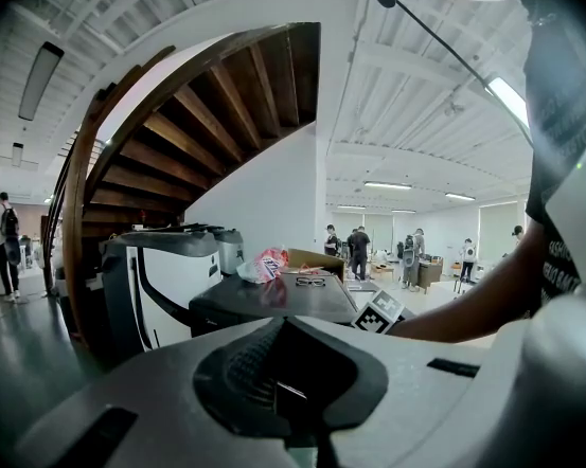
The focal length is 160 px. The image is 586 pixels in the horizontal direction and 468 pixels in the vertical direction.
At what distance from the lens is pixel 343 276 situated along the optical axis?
1309 millimetres

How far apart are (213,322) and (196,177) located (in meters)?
1.724

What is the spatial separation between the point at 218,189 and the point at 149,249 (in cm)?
145.5

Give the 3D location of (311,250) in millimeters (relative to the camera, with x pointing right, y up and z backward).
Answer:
(221, -200, -1942)

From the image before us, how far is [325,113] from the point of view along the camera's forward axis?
1.473 meters

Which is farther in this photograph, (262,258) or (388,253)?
(388,253)

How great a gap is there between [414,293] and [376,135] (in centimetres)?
350.9

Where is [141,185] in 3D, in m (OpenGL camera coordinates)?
(-1.386, 0.465, -1.094)

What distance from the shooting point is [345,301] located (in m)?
0.588

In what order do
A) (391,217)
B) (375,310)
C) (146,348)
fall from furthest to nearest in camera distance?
(391,217) > (146,348) > (375,310)

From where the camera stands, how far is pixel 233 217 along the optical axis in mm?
1892

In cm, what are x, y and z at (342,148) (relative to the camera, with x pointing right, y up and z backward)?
(83.3, 141.1, -244.9)

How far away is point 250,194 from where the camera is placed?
1876mm

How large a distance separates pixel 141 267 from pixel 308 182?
1797 mm

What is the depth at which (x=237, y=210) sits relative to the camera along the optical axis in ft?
6.190

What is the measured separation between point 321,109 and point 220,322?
191.4 cm

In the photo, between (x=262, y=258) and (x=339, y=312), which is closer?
(x=339, y=312)

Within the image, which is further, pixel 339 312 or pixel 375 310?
pixel 339 312

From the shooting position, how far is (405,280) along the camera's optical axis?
11.962 ft

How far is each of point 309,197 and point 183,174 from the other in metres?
1.434

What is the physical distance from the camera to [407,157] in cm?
238.9

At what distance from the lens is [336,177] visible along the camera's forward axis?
3962 millimetres

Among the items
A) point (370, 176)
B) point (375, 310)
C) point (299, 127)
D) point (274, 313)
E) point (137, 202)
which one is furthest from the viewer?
point (370, 176)
